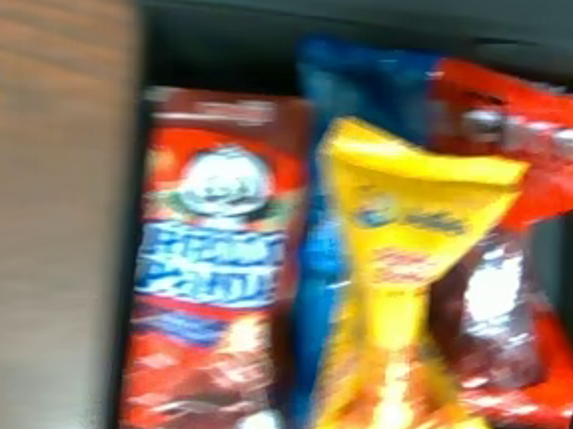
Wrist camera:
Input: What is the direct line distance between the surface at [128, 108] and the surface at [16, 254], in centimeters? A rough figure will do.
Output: My estimate is 8 cm.
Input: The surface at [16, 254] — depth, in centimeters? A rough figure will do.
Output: I'd estimate 28 cm.
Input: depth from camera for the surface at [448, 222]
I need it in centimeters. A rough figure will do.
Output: Looks like 20 cm.
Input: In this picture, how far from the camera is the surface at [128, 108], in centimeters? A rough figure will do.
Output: It's roughly 29 cm from the lens.
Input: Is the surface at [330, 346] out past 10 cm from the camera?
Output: yes
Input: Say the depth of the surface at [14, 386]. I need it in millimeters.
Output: Depth: 276 mm.
